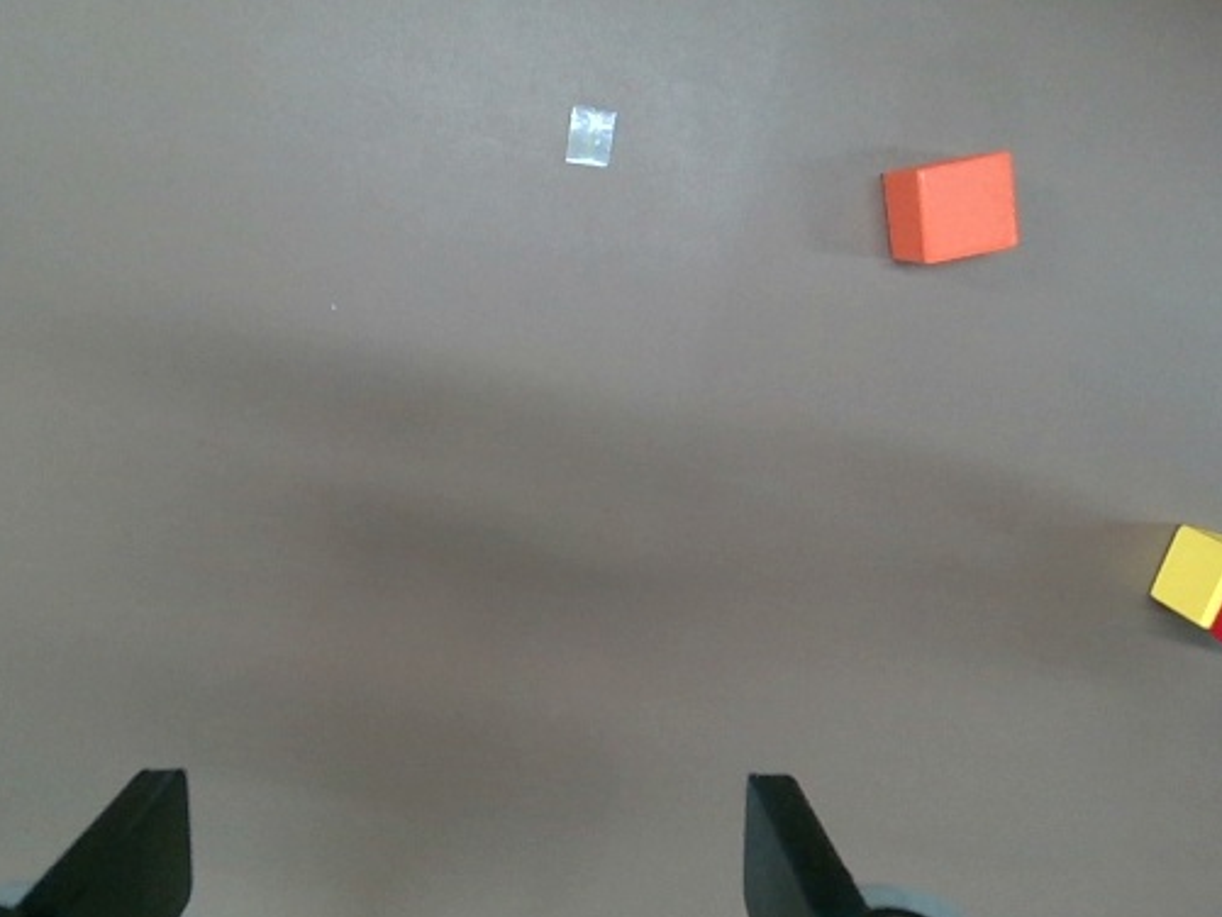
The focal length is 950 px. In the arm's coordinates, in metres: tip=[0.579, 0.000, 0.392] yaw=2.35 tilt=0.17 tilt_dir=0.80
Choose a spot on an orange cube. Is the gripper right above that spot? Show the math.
Orange cube: pixel (954, 208)
Going straight down, the gripper lands at: (508, 371)
Gap right in the image ≈ 0.233 m
Gap up in the image ≈ 0.089 m
Image right, in the arm's axes = (cos(yaw), sin(yaw)) = (cos(2.35), sin(2.35)) = (-0.703, 0.711)
Image up, in the arm's axes = (-sin(yaw), cos(yaw)) = (-0.711, -0.703)
Move = gap right × image right + gap up × image up = 0.233 × (-0.703, 0.711) + 0.089 × (-0.711, -0.703) = (-0.227, 0.103) m
Goal = tip + move = (0.579, 0.000) + (-0.227, 0.103) = (0.352, 0.103) m
Length of the move = √((-0.227)² + 0.103²) = 0.249 m
Lined up (within 0.02 m)? 0.249 ≥ 0.02, so no
